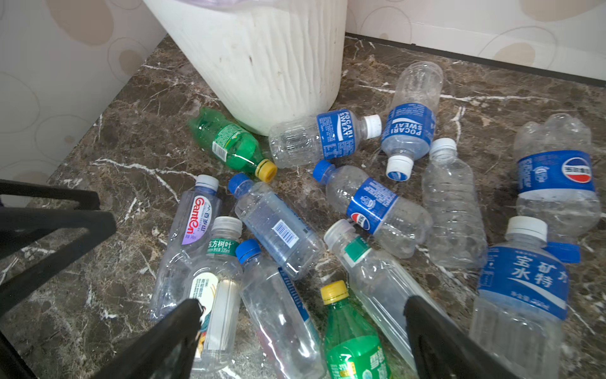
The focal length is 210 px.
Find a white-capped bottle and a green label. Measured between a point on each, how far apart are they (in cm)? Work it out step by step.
White-capped bottle: at (407, 138), depth ≈ 27.3 cm
Green label: at (356, 358), depth ≈ 20.0 cm
Gap across the image ≈ 22.6 cm
Depth gap = 27.3 − 20.0 = 7.3 cm
Straight-line distance = √(gap across the image² + depth gap²) = √(22.6² + 7.3²) = 23.7 cm
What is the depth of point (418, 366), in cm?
8.3
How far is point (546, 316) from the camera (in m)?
0.187
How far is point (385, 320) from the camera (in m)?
0.212
